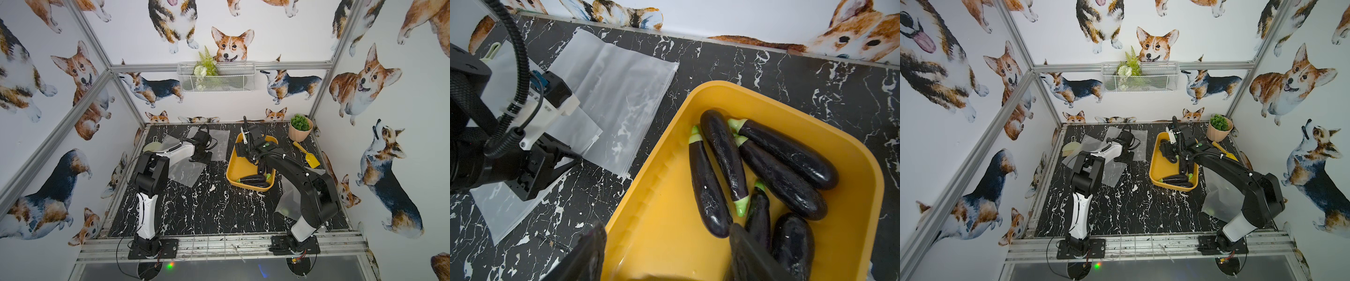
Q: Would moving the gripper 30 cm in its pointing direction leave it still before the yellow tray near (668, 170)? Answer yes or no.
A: No
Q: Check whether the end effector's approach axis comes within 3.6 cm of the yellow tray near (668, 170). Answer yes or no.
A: No
